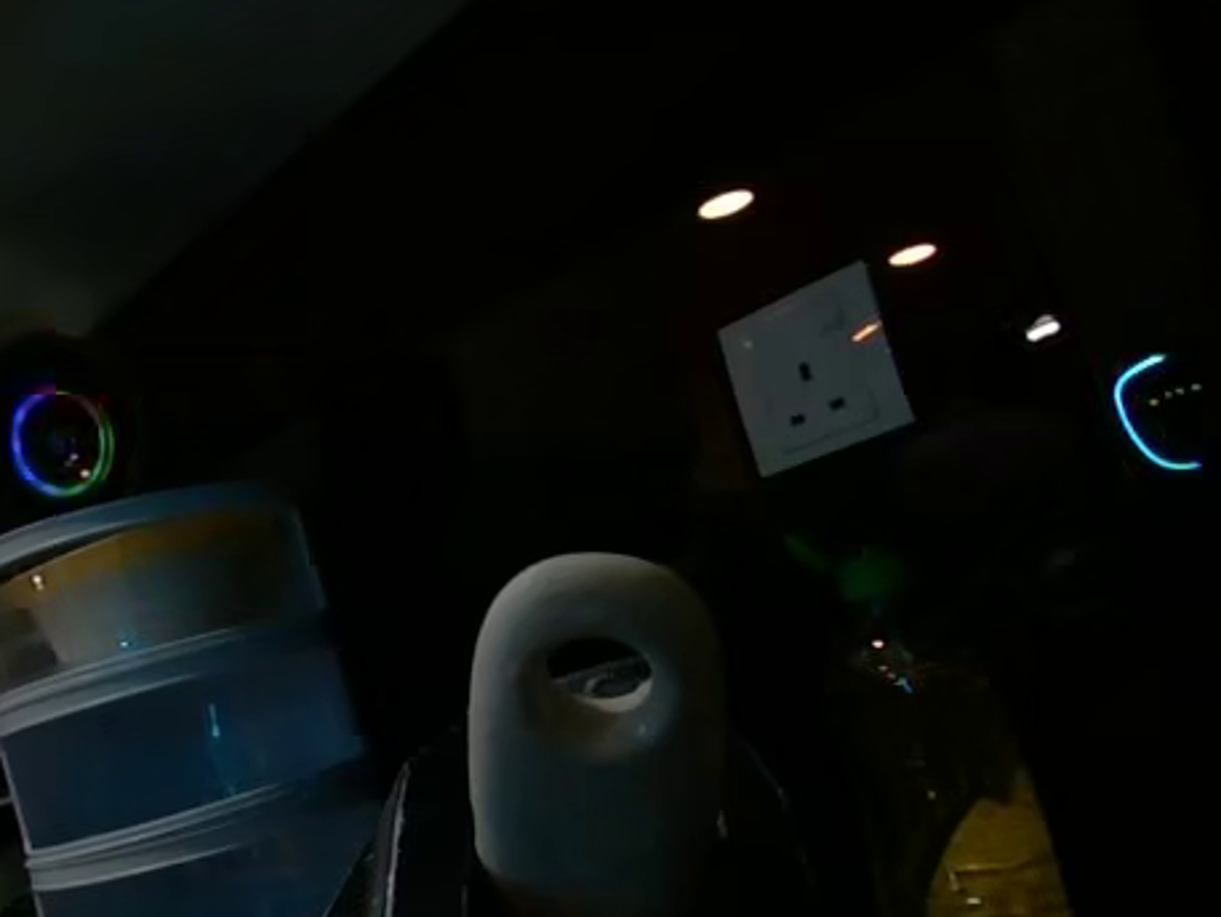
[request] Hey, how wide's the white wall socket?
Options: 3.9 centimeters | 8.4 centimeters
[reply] 8.4 centimeters
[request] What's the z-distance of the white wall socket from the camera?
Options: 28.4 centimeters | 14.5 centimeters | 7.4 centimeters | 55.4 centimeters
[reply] 55.4 centimeters
